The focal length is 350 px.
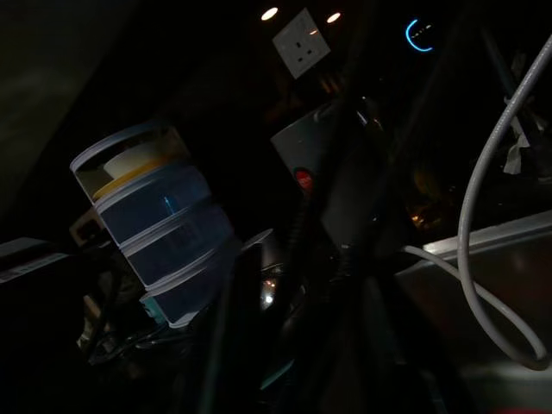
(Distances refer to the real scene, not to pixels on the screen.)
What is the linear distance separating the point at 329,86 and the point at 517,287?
39.3 centimetres

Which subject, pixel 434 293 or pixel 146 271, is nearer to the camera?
pixel 434 293

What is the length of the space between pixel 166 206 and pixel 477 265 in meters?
0.522

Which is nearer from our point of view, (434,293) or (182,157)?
(434,293)

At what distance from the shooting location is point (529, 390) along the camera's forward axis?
16.27 inches

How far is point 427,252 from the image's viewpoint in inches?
18.73

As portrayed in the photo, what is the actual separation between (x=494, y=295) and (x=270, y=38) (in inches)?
20.24

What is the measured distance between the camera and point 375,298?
83 mm

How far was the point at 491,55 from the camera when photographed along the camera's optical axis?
0.404 meters

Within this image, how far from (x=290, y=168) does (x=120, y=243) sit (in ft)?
1.234

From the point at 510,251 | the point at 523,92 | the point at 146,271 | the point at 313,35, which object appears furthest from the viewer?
the point at 146,271

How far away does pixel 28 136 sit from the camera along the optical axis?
877 mm

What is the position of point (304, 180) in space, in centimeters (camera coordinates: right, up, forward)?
(4.4, 2.7, 49.5)

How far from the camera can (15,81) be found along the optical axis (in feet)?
2.170

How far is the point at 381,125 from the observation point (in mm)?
480

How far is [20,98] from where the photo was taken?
2.360 ft

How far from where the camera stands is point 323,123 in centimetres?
45.6

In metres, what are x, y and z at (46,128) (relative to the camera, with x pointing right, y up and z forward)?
(-0.575, 0.180, 0.879)

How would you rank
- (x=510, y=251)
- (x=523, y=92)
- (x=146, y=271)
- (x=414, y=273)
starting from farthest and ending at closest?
(x=146, y=271), (x=414, y=273), (x=510, y=251), (x=523, y=92)

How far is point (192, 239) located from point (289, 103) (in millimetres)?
313

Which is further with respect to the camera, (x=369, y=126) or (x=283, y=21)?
(x=283, y=21)

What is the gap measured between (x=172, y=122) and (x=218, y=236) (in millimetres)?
269

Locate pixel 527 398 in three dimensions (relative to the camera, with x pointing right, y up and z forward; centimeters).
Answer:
(30.0, -23.6, 40.9)
